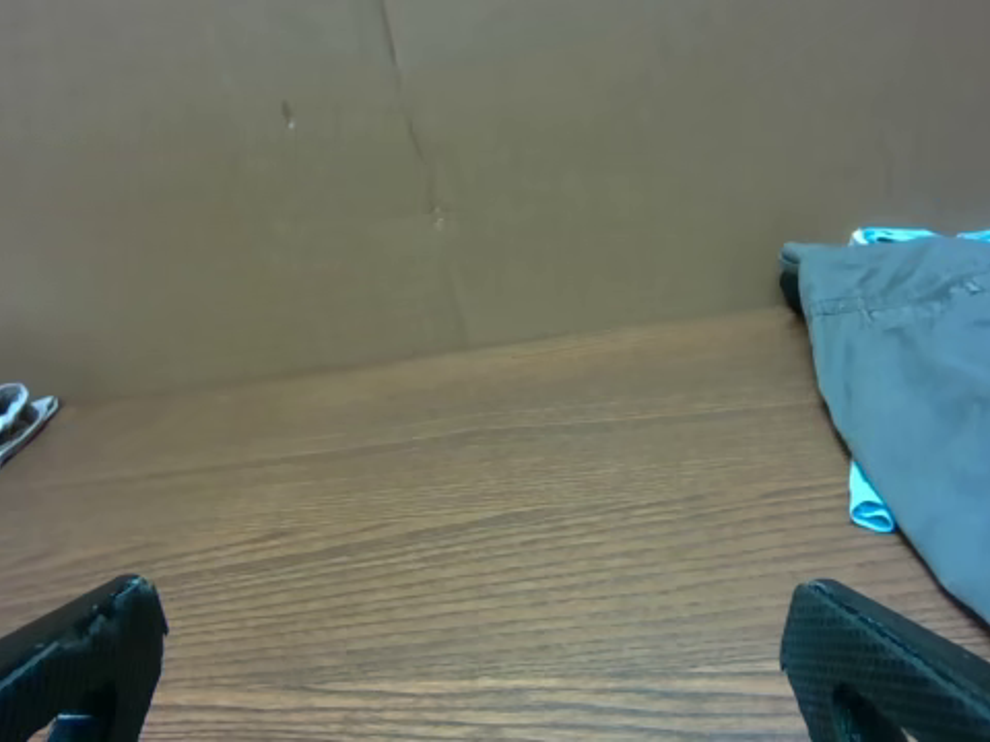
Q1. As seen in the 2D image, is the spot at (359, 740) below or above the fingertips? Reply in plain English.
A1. The spot at (359, 740) appears below the fingertips in the 2D image.

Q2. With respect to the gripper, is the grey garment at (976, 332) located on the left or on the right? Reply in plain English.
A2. My answer: right.

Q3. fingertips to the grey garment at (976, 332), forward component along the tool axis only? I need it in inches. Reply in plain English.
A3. Something like 11.8 inches.

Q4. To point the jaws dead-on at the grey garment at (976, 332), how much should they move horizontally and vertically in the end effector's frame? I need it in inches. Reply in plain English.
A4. You'd move 11.8 inches right and 2.9 inches down.

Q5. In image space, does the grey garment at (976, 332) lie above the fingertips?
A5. Yes.

